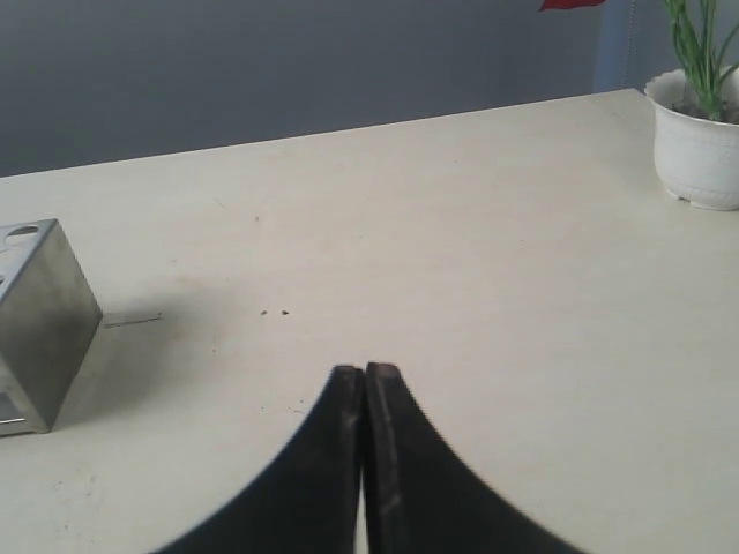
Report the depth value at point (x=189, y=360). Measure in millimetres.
381 mm.
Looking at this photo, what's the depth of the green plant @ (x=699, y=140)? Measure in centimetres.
42.4 cm.
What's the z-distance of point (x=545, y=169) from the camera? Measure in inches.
21.1 in.
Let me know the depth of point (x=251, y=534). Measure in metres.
0.061 m.
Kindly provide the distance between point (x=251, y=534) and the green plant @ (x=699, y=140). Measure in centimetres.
45.9 cm.
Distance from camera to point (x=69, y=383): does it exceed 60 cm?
No.
